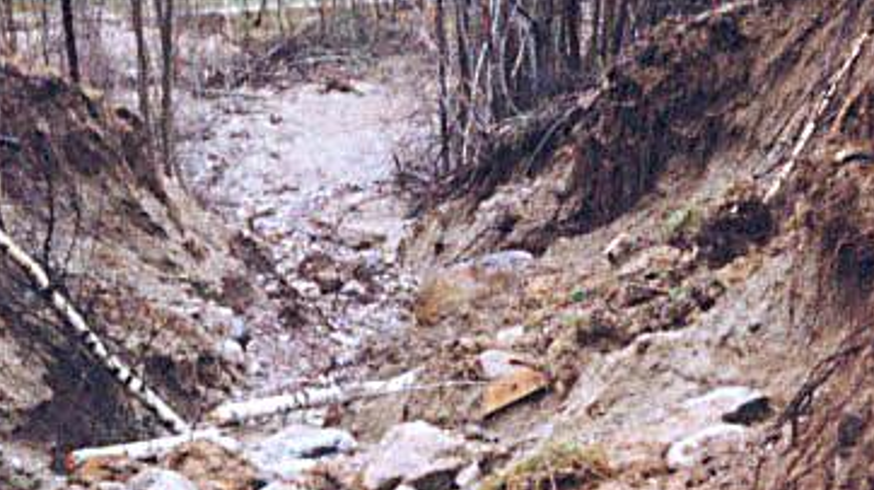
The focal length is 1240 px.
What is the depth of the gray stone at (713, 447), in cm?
467.6
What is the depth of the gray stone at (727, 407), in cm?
502.1
